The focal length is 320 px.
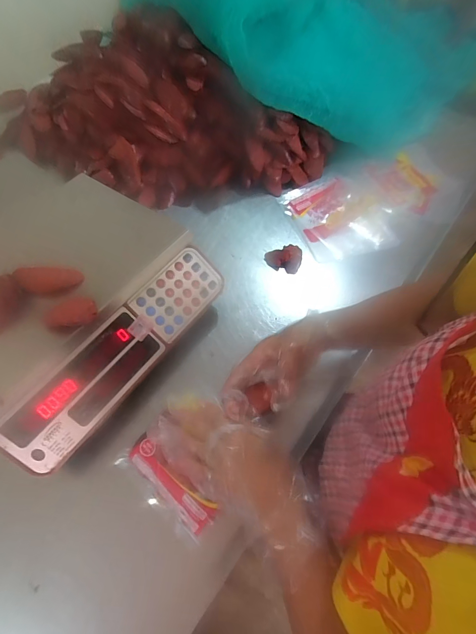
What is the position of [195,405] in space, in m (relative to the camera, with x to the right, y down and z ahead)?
(-0.052, 0.107, 0.394)

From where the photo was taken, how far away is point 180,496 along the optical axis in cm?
38.7

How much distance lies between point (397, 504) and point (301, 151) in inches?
27.07

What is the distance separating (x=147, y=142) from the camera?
0.610 m

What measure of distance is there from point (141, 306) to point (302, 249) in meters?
0.326

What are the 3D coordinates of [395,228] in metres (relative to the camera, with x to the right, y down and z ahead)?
(0.304, -0.171, 0.628)

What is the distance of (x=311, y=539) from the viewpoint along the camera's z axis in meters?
0.291

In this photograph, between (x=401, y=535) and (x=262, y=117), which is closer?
(x=401, y=535)

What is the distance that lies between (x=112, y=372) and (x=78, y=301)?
0.343 feet

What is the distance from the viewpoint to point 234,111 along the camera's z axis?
60.3 cm

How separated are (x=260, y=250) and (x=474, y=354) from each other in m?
0.437

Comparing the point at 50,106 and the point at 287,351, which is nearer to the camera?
the point at 287,351

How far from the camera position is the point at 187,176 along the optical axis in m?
0.655

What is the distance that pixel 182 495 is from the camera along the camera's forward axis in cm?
38.6

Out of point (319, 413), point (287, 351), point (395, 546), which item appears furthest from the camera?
point (319, 413)

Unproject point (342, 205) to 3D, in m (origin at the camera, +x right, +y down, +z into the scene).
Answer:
(0.215, -0.231, 0.670)

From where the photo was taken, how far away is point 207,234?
62.4 centimetres

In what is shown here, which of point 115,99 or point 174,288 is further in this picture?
point 115,99

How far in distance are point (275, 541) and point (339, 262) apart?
47.3 cm

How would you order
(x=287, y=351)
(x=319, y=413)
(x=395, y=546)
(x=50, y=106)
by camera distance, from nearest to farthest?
1. (x=395, y=546)
2. (x=287, y=351)
3. (x=319, y=413)
4. (x=50, y=106)

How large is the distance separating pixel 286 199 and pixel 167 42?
340 mm

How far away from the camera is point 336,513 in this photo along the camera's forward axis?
0.309 metres

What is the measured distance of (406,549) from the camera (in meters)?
0.193
